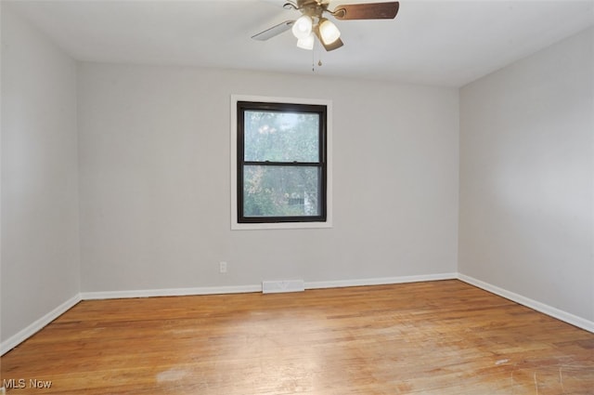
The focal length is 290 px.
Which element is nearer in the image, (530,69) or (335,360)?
(335,360)

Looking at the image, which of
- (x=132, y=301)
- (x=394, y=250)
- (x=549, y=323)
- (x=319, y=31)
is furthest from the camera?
(x=394, y=250)

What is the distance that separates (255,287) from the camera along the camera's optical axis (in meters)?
3.39

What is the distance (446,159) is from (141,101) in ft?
12.4

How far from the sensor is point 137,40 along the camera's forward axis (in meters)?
2.65

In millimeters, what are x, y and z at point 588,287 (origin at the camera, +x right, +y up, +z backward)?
(2472, -763, -2465)

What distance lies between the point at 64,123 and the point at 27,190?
837 millimetres

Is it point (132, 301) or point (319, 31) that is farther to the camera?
point (132, 301)

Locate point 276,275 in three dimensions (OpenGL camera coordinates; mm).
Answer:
(-247, -920, -3436)

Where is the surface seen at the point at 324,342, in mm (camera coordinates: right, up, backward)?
(211, -1116, -2242)

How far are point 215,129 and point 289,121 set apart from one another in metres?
0.86

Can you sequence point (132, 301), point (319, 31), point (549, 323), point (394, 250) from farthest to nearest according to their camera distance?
point (394, 250) > point (132, 301) > point (549, 323) > point (319, 31)

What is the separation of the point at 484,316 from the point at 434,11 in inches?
105

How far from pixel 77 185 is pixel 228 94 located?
187 cm

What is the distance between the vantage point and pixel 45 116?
2566 millimetres

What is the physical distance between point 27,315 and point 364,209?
11.1ft

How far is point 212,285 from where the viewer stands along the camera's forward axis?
331 centimetres

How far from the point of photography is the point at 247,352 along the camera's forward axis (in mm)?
2094

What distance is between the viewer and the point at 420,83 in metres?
3.71

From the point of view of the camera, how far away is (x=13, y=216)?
7.20ft

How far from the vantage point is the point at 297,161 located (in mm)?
3502

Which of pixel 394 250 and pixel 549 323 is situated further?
pixel 394 250

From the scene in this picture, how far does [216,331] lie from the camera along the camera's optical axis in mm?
2424
